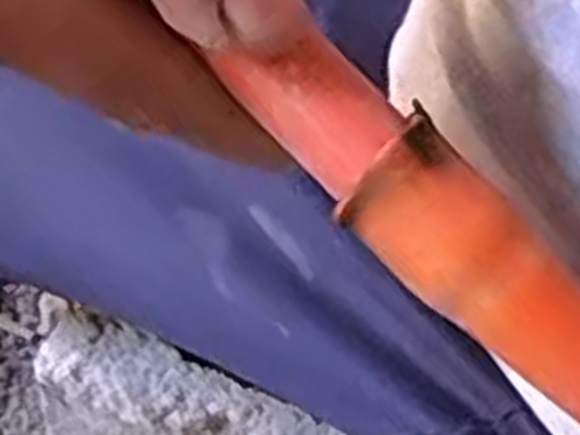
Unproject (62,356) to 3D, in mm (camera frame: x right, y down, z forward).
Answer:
(-90, 55, 461)

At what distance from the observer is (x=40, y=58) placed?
214 millimetres

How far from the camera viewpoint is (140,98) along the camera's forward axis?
0.222 m

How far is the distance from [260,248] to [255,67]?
0.382 feet

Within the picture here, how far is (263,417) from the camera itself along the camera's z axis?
444mm

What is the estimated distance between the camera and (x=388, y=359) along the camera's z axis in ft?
1.004

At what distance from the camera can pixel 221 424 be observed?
45.0 centimetres

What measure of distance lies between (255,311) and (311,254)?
2.3 centimetres

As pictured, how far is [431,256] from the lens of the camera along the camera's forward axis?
20.6 cm

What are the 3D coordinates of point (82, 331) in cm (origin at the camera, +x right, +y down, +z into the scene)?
(-8.3, 4.6, 46.5)

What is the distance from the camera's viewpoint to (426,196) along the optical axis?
0.206 metres

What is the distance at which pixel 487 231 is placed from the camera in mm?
205

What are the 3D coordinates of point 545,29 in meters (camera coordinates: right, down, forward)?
(0.050, -0.036, 0.229)

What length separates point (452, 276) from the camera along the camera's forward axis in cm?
20.6
